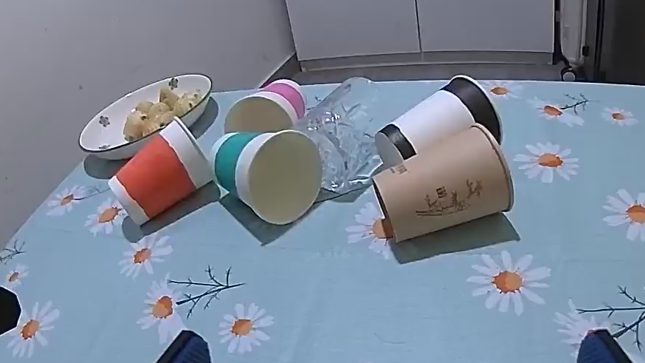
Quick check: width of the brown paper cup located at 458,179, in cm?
Roughly 6 centimetres
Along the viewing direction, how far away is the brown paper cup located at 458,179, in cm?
Roughly 31 centimetres
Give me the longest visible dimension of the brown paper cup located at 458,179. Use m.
Roughly 0.09 metres
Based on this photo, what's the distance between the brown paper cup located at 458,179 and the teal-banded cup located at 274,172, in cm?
Roughly 14 centimetres
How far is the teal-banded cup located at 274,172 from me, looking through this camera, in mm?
Roughly 348 millimetres
